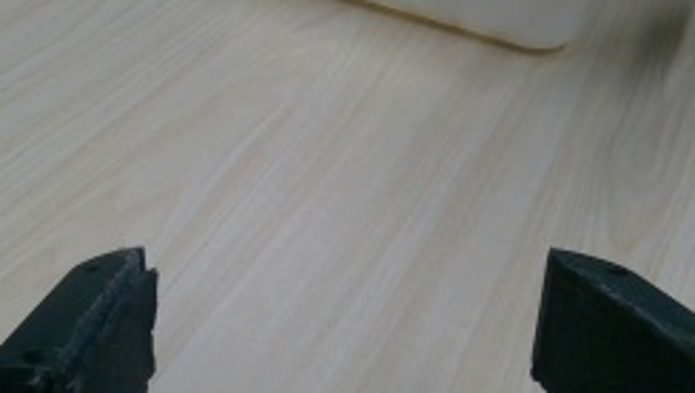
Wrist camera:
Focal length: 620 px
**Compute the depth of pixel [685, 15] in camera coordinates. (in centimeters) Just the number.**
38.1

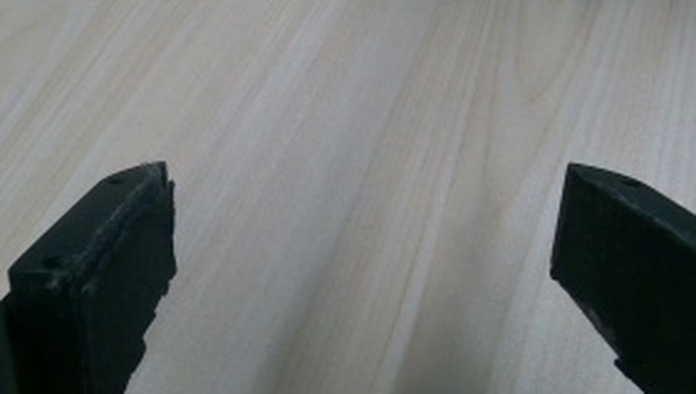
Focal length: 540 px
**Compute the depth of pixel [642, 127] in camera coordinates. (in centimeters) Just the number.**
16.0

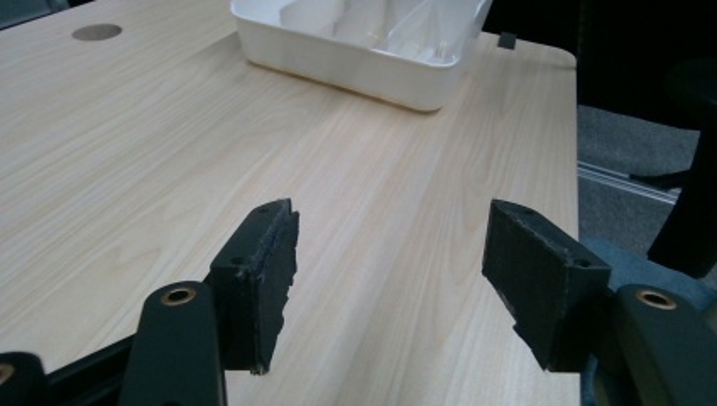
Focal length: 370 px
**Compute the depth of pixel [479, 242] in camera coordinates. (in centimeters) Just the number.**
23.7

